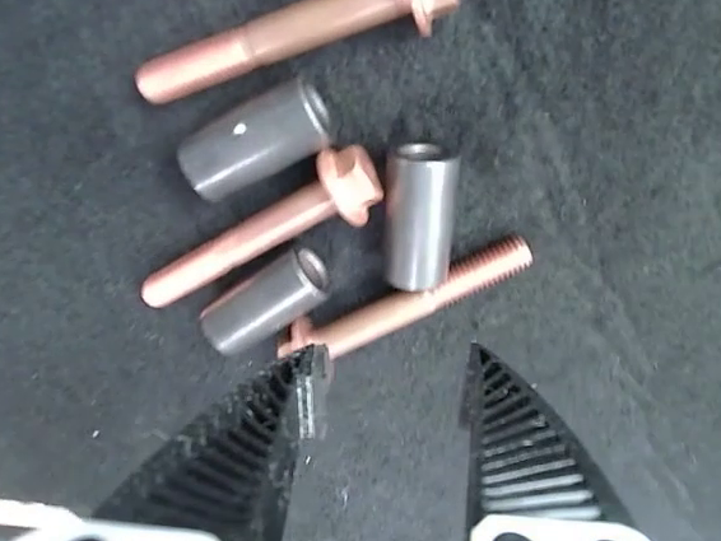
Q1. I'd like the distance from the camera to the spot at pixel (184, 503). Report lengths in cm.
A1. 8.7

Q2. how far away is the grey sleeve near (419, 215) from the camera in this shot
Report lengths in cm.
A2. 15.3

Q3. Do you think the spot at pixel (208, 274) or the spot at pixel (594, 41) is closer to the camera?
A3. spot at pixel (594, 41)

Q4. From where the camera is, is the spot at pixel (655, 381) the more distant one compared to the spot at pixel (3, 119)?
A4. Yes.

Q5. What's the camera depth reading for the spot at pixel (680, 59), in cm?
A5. 14.5

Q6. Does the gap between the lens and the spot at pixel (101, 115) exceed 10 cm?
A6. Yes.

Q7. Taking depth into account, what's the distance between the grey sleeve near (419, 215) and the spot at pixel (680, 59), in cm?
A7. 7.4

